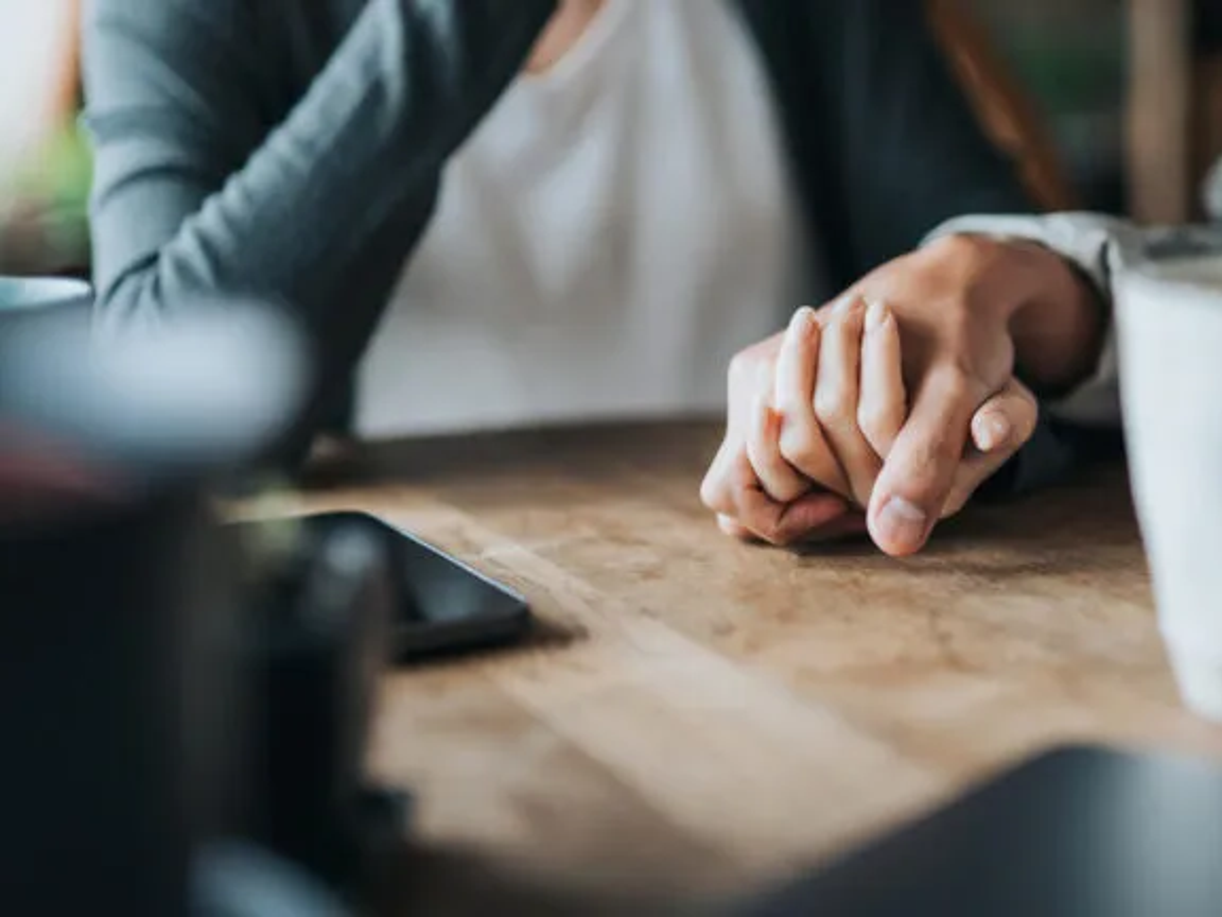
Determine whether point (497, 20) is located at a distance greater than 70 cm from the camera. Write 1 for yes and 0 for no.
1
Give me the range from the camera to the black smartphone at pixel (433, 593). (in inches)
It's roughly 28.4 in from the lens.
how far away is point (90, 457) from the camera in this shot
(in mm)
475 mm from the camera.
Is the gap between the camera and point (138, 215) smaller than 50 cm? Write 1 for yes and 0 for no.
0
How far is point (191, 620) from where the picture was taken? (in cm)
Close to 47.9 cm.
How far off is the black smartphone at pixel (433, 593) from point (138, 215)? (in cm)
About 42.7 cm, straight-line.
